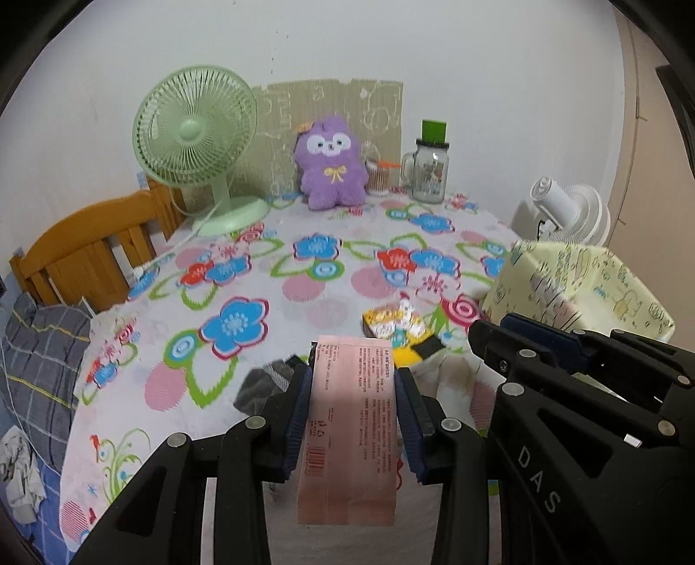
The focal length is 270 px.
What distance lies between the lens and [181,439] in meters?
0.063

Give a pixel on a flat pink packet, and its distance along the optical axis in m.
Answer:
[352, 417], 0.107 m

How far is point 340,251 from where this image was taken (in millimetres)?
394

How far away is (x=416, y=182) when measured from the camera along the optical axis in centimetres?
53.4

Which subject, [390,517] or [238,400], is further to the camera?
[238,400]

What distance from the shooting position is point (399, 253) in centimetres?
38.7

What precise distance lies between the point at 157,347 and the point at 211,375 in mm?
96

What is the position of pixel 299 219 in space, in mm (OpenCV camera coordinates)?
(-99, -162, 490)

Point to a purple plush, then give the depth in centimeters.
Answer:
[332,165], 48.3 centimeters

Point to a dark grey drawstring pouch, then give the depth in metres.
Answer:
[265,383], 0.189 metres

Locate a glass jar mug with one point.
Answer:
(430,174)

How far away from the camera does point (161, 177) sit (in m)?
0.335

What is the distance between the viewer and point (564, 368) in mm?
92

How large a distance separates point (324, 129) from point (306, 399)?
0.581 meters

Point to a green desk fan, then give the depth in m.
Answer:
(196,135), 0.298 m

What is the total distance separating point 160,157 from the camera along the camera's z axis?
1.000 ft

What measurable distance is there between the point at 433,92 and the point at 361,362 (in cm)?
70.0

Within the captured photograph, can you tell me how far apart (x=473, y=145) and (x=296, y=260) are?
61.3 centimetres

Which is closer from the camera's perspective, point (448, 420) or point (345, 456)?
point (448, 420)

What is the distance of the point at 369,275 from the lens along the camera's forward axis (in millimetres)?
347

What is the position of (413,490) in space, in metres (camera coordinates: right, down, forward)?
(0.045, 0.134, 0.154)

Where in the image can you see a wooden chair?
(83, 257)

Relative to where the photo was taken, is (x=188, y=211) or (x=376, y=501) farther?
(x=188, y=211)
